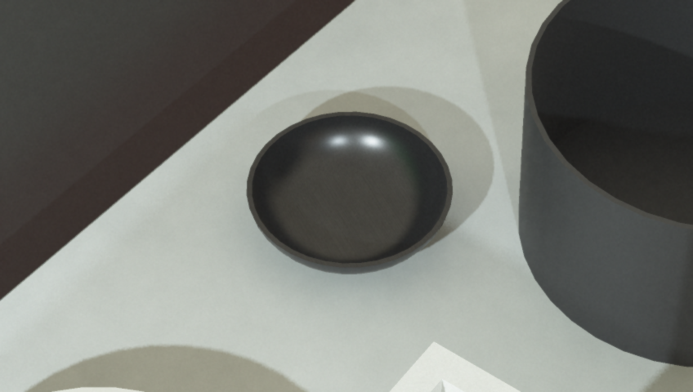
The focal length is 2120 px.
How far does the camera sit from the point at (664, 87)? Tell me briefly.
It's about 1239mm away.
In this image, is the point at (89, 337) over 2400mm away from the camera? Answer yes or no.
no
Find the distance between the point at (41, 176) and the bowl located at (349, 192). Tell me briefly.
The distance is about 184mm.
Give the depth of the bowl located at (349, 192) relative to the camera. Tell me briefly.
About 1202mm from the camera.
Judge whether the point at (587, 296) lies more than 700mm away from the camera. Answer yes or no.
yes
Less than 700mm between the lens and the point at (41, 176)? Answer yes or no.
no
